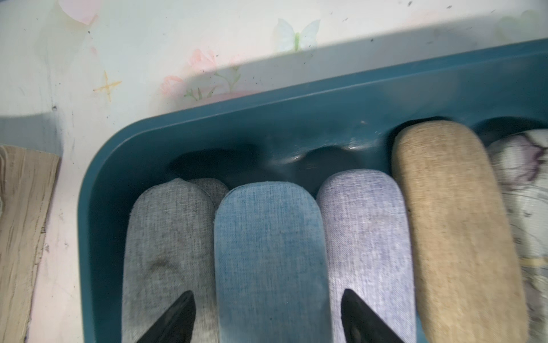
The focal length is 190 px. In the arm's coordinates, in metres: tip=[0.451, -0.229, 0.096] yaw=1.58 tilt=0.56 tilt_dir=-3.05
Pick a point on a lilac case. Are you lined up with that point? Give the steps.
Lilac case: pixel (364, 231)
Going straight down, the gripper lands at: (268, 291)
Gap right in the picture ≈ 0.061 m
Gap up in the picture ≈ 0.022 m
Picture right, in the arm's axes = (cos(yaw), sin(yaw)) = (cos(1.58), sin(1.58)) = (-0.009, 1.000)
Picture up, in the arm's axes = (-sin(yaw), cos(yaw)) = (-1.000, -0.009)
Move = gap right · picture right + gap up · picture up = 0.061 · (-0.009, 1.000) + 0.022 · (-1.000, -0.009) = (-0.023, 0.061) m
New position = tip + move = (0.451, -0.229) + (-0.023, 0.061) = (0.428, -0.168) m
Distance to move = √((-0.023)² + 0.061²) = 0.065 m
Lined up (within 0.02 m)? 0.065 ≥ 0.02, so no
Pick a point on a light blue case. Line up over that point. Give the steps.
Light blue case: pixel (267, 237)
Going straight down, the gripper lands at: (268, 291)
Gap right in the picture ≈ -0.001 m
Gap up in the picture ≈ 0.024 m
Picture right, in the arm's axes = (cos(yaw), sin(yaw)) = (cos(1.58), sin(1.58)) = (-0.009, 1.000)
Picture up, in the arm's axes = (-sin(yaw), cos(yaw)) = (-1.000, -0.009)
Move = gap right · picture right + gap up · picture up = -0.001 · (-0.009, 1.000) + 0.024 · (-1.000, -0.009) = (-0.024, -0.001) m
New position = tip + move = (0.451, -0.229) + (-0.024, -0.001) = (0.427, -0.230) m
Distance to move = √((-0.024)² + (-0.001)²) = 0.024 m
Lined up before moving (within 0.02 m)? 0.024 ≥ 0.02, so no
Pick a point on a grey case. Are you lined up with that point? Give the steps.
Grey case: pixel (169, 237)
Going straight down, the gripper lands at: (268, 291)
Gap right in the picture ≈ -0.058 m
Gap up in the picture ≈ 0.023 m
Picture right, in the arm's axes = (cos(yaw), sin(yaw)) = (cos(1.58), sin(1.58)) = (-0.009, 1.000)
Picture up, in the arm's axes = (-sin(yaw), cos(yaw)) = (-1.000, -0.009)
Move = gap right · picture right + gap up · picture up = -0.058 · (-0.009, 1.000) + 0.023 · (-1.000, -0.009) = (-0.022, -0.058) m
New position = tip + move = (0.451, -0.229) + (-0.022, -0.058) = (0.429, -0.287) m
Distance to move = √((-0.022)² + (-0.058)²) = 0.062 m
Lined up (within 0.02 m)? 0.062 ≥ 0.02, so no
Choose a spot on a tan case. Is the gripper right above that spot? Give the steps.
Tan case: pixel (450, 222)
Going straight down, the gripper lands at: (268, 291)
Gap right in the picture ≈ 0.118 m
Gap up in the picture ≈ 0.028 m
Picture right, in the arm's axes = (cos(yaw), sin(yaw)) = (cos(1.58), sin(1.58)) = (-0.009, 1.000)
Picture up, in the arm's axes = (-sin(yaw), cos(yaw)) = (-1.000, -0.009)
Move = gap right · picture right + gap up · picture up = 0.118 · (-0.009, 1.000) + 0.028 · (-1.000, -0.009) = (-0.029, 0.118) m
New position = tip + move = (0.451, -0.229) + (-0.029, 0.118) = (0.422, -0.111) m
Distance to move = √((-0.029)² + 0.118²) = 0.122 m
Lined up (within 0.02 m)? 0.122 ≥ 0.02, so no
